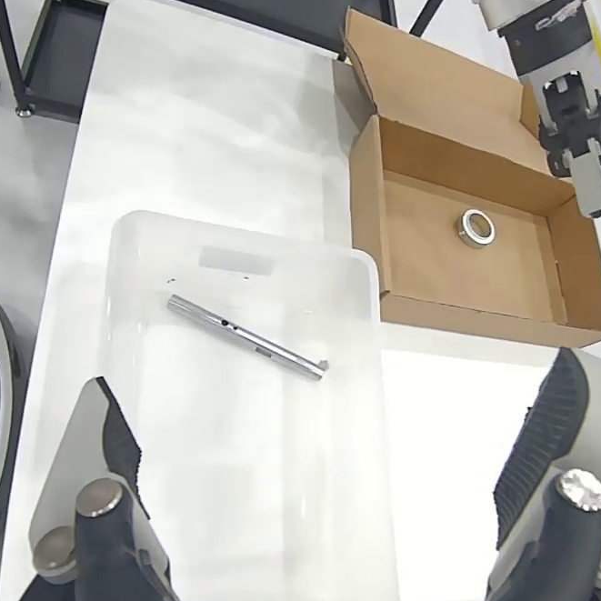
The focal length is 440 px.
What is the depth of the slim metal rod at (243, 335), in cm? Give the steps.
Physical size ≈ 15.2 cm
Edge pixels: (168, 301), (324, 373)
Size in the image = √((324 - 168)² + (373 - 301)²) = 172 px
Depth = focal length × physical size / size in the image = 440 × 15.2 / 172 = 38.9 cm
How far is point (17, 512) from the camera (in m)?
0.297
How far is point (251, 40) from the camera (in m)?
0.531
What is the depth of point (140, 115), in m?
0.438
